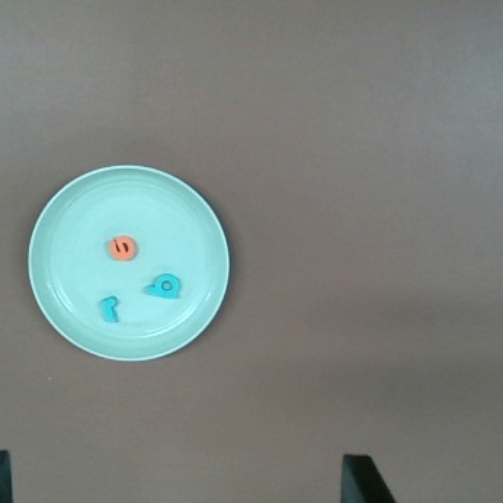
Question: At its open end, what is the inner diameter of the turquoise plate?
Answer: About 18.7cm

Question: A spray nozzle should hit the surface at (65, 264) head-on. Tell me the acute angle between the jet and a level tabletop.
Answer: About 78°

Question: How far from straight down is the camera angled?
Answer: About 10°

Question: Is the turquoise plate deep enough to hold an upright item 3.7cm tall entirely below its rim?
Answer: Nope

